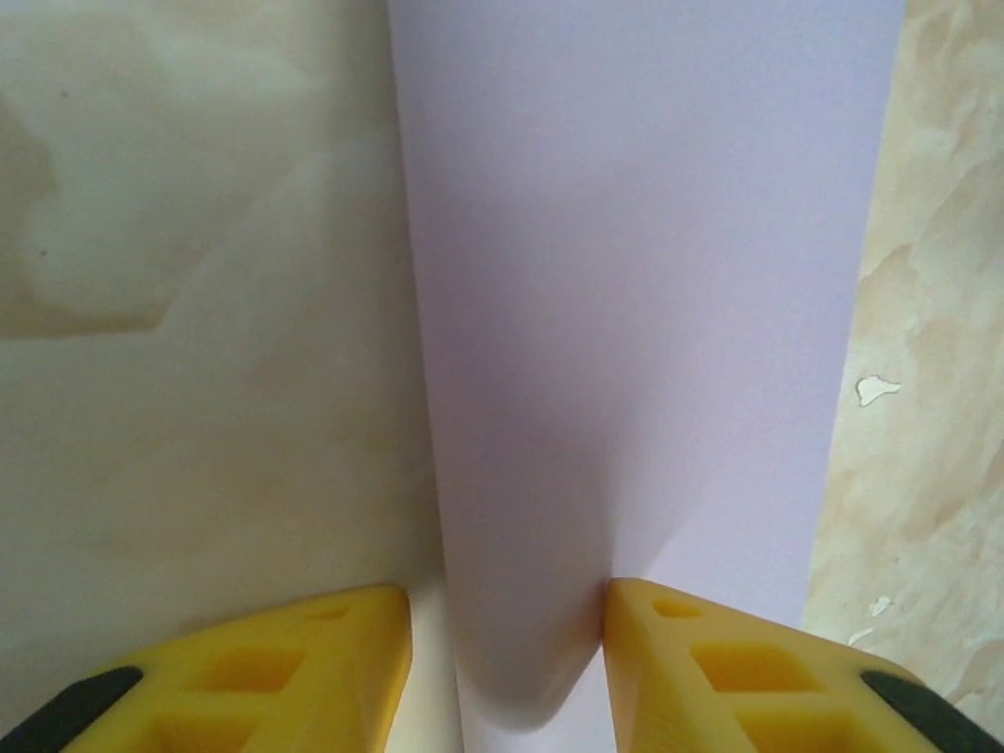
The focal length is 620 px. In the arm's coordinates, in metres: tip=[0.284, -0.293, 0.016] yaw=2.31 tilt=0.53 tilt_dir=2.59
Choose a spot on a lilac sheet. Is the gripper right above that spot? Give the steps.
Lilac sheet: at (643, 314)
Going straight down, the gripper lands at: (497, 607)
Error right in the image ≈ 0.023 m
Error up in the image ≈ 0.044 m
Image right, in the arm's axes = (cos(yaw), sin(yaw)) = (cos(2.31), sin(2.31)) = (-0.674, 0.739)
Image up, in the arm's axes = (-sin(yaw), cos(yaw)) = (-0.739, -0.674)
Move = error right · image right + error up · image up = 0.023 · (-0.674, 0.739) + 0.044 · (-0.739, -0.674) = (-0.048, -0.013) m
Target = tip + move = (0.284, -0.293) + (-0.048, -0.013) = (0.236, -0.306) m
Distance to move = √((-0.048)² + (-0.013)²) = 0.050 m
Lined up (within 0.02 m)? 0.050 ≥ 0.02, so no
